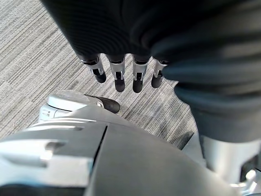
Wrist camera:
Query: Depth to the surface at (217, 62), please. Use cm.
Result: 5.2 centimeters
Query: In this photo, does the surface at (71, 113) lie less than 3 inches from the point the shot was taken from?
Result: No
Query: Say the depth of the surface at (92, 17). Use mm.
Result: 67 millimeters
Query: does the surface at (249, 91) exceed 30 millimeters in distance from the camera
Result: Yes
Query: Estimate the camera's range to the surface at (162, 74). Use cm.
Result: 8.1 centimeters
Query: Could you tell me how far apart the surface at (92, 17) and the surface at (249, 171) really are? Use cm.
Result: 22.6 centimeters
